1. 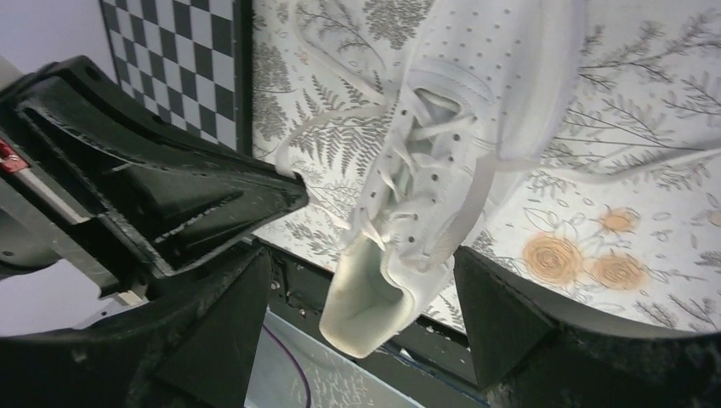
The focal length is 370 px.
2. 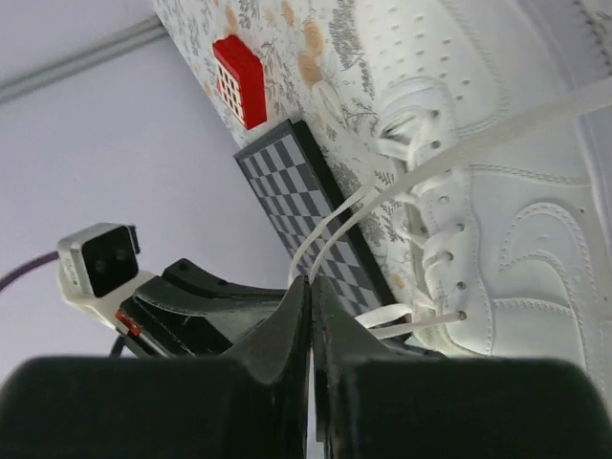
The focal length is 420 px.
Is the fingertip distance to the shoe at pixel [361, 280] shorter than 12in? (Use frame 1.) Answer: Yep.
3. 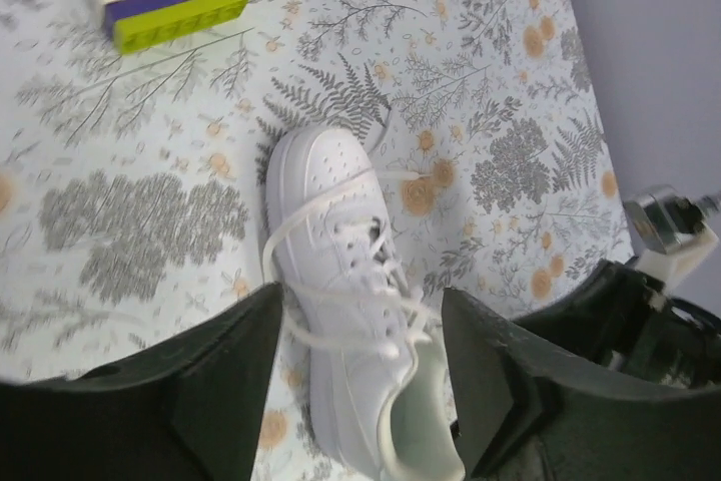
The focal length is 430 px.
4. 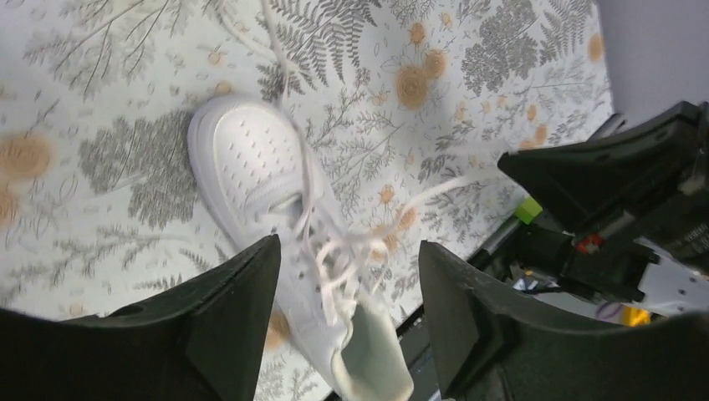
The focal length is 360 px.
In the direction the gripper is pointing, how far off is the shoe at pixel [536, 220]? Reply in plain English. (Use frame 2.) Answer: Along the tool axis, the shoe at pixel [536, 220] sits beyond the tool tip by 1.5in.
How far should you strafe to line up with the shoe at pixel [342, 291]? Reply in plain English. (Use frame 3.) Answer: Centering the tool tip on the shoe at pixel [342, 291] calls for a sideways translation of 0.6in to the left.
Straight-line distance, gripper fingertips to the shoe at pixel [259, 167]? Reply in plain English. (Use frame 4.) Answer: The distance separating the shoe at pixel [259, 167] from the fingertips is 5.3in.
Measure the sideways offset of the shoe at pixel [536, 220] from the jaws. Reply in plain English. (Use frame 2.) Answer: The side offset from the fingertips to the shoe at pixel [536, 220] works out to 3.9in to the right.
